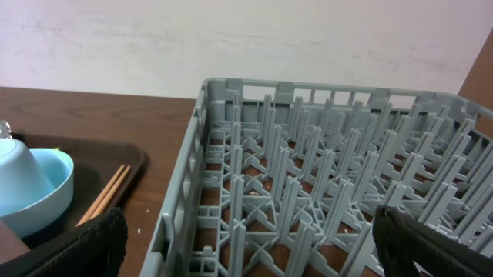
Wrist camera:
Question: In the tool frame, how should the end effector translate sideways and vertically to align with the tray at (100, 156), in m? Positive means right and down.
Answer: [-0.225, 0.116]

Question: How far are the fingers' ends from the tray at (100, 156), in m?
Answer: 0.368

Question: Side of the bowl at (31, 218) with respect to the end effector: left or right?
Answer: left

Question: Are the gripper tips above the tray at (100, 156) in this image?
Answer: no

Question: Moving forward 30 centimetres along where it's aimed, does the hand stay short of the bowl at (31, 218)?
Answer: no

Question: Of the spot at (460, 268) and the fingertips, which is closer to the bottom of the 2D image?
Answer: the spot at (460, 268)

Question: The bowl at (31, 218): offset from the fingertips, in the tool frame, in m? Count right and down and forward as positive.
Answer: [-0.217, 0.109, 0.122]

